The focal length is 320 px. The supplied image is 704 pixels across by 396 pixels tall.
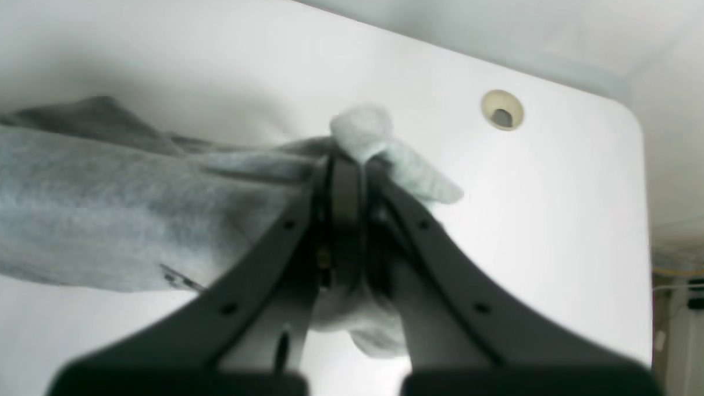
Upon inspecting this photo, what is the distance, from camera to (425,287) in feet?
0.23

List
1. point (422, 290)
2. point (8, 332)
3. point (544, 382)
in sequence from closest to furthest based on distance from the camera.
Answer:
point (544, 382) < point (422, 290) < point (8, 332)

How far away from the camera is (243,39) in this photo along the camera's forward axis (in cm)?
38.6

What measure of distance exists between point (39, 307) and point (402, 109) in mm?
417

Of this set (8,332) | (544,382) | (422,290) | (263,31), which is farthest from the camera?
(263,31)

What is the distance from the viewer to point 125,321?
298mm

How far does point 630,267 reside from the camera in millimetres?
392

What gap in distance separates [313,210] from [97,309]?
317 millimetres

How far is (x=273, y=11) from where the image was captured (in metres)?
0.40

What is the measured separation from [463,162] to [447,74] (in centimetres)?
12.7

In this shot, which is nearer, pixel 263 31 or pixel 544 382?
pixel 544 382

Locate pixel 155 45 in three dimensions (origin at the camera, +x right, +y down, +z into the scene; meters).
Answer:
(-0.225, -0.175, 0.367)

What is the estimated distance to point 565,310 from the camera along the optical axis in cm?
36.3

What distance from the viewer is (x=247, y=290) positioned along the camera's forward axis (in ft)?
0.21

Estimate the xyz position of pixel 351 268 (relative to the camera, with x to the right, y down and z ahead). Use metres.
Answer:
(0.000, 0.022, 0.100)

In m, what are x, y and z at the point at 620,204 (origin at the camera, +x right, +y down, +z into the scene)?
(0.356, 0.008, 0.412)

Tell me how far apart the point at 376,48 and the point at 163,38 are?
0.833 feet

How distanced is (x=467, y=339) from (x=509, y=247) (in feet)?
1.18

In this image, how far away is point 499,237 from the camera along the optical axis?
373mm

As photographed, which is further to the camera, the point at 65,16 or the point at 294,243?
the point at 65,16

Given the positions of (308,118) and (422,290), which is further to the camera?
(308,118)

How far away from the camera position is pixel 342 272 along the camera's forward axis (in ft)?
0.33

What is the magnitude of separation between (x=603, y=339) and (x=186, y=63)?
22.78 inches
